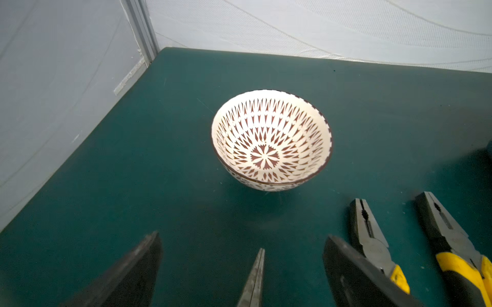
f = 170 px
Depth-wise, along the approach, the yellow pairs at <373, 239> lies in front of the fingers by 34 mm.
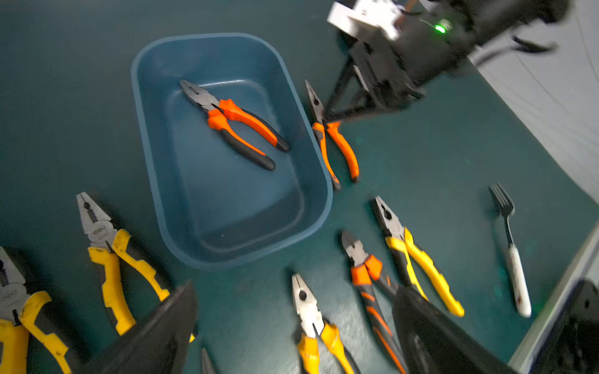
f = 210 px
Depth-wise, along the approach, the white-handled fork lies in front of the fingers by 144 mm.
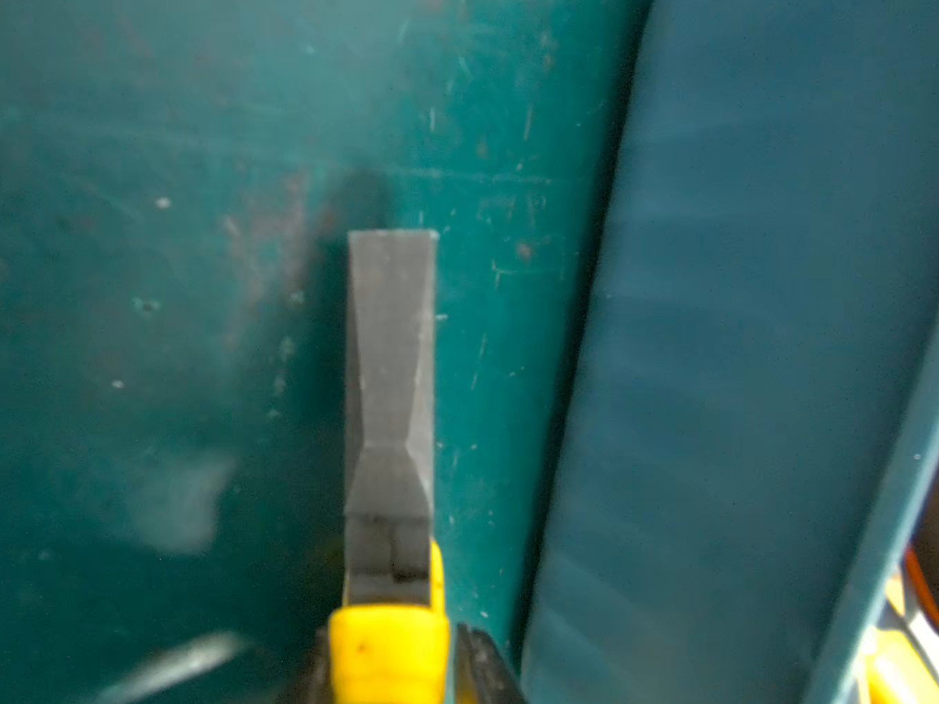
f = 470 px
Depth-wise, along the approach, the storage box at <716, 423> lies in front of the fingers by 13 mm.
